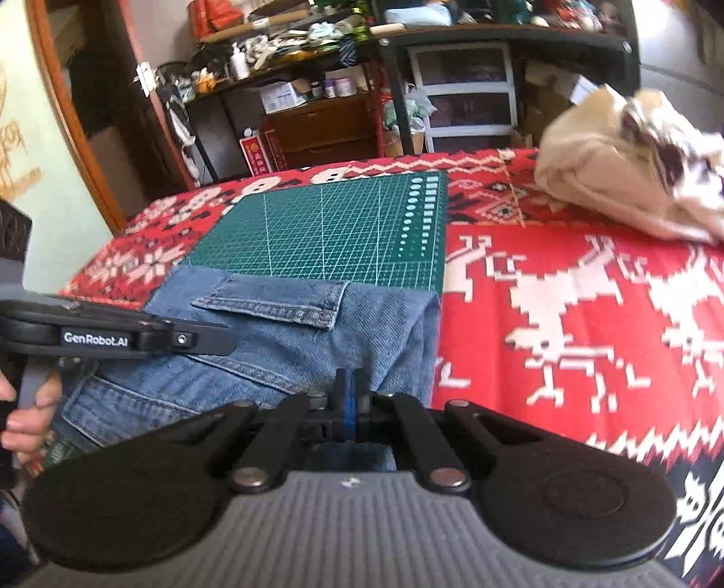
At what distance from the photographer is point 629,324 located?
16.3 centimetres

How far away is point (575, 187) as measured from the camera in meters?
0.250

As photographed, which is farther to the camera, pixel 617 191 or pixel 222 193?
pixel 222 193

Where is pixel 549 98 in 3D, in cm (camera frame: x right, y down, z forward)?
(81.7, -81.0, 101.2)

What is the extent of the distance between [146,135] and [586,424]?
2.718 m

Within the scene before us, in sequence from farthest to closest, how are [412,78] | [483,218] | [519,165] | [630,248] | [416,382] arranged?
[412,78], [519,165], [483,218], [630,248], [416,382]

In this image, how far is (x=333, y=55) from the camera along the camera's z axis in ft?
3.882

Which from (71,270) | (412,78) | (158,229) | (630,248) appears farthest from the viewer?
(412,78)

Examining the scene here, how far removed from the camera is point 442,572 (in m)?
0.032

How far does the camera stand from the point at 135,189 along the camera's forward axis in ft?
7.732

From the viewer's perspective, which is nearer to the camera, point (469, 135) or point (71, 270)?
point (71, 270)

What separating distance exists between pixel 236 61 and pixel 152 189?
1528mm

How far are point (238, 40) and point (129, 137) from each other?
1382mm

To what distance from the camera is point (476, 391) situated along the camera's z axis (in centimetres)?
16.8

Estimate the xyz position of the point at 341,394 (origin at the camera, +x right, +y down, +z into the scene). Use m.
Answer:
(-0.003, 0.034, 0.114)

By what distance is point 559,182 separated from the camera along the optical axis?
270mm

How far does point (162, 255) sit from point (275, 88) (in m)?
1.328

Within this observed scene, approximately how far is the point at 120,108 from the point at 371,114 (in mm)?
2047

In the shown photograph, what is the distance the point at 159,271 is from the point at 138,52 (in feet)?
5.672

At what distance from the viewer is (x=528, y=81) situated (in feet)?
3.542

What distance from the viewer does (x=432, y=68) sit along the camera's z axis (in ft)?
4.082

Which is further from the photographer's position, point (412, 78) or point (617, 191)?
point (412, 78)

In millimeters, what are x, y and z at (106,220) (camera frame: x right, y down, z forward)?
(-1123, -356, 1229)
